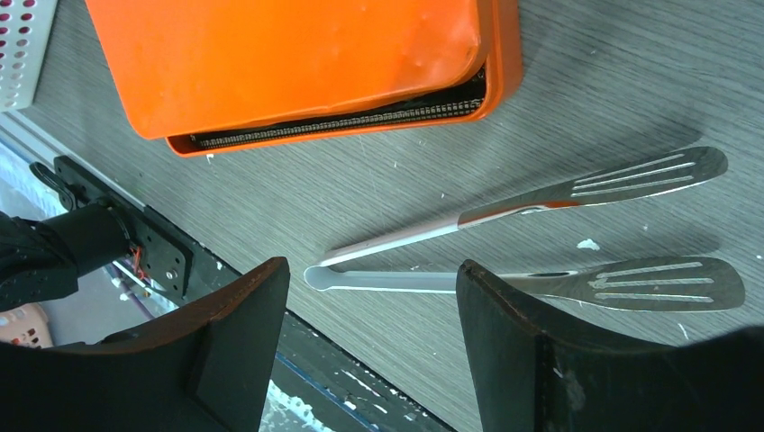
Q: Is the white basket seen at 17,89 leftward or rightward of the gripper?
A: Left
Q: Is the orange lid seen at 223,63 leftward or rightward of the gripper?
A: Left
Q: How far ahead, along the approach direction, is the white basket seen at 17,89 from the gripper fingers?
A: 26.0 cm
